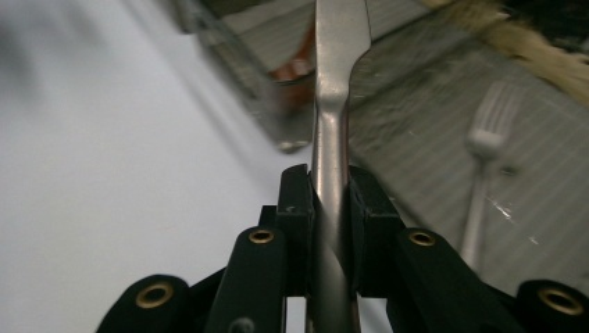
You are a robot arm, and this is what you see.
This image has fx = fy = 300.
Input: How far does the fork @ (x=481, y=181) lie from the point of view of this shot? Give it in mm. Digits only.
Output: 224
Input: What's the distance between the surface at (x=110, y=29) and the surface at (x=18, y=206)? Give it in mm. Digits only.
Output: 197
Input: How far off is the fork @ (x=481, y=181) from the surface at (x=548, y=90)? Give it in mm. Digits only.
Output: 127
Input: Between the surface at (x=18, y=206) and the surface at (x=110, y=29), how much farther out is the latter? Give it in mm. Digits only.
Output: 96
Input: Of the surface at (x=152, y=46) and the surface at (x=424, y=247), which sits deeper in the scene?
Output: surface at (x=152, y=46)
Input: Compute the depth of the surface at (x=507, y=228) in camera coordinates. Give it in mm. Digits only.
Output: 206
